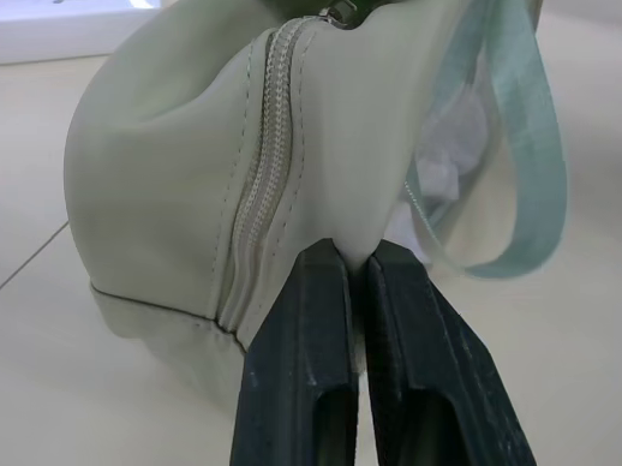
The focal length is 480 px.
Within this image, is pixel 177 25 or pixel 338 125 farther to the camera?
pixel 177 25

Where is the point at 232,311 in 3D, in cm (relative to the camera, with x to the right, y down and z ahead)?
(-2.1, 2.1, 12.8)

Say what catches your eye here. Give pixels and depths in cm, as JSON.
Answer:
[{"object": "zipper", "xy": [264, 159], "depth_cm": 10.6}]

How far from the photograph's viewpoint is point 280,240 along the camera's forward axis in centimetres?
11.2

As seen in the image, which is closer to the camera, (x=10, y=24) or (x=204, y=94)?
(x=204, y=94)

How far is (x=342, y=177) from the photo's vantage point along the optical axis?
9.4cm

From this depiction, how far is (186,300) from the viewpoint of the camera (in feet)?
0.438

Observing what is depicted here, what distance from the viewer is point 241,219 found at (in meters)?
0.114

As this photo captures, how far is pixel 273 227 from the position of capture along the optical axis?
11.1cm

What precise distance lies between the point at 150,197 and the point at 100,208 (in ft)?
0.057

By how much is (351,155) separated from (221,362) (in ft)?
0.268

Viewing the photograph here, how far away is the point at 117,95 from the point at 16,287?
165 millimetres

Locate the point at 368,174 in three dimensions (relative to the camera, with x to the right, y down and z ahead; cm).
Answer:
(1.1, -1.1, 9.1)

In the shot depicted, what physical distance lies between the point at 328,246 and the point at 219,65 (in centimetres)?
6.3

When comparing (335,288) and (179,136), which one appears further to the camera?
(179,136)

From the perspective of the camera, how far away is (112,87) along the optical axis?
122 mm

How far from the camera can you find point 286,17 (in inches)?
4.91

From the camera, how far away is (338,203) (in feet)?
0.311
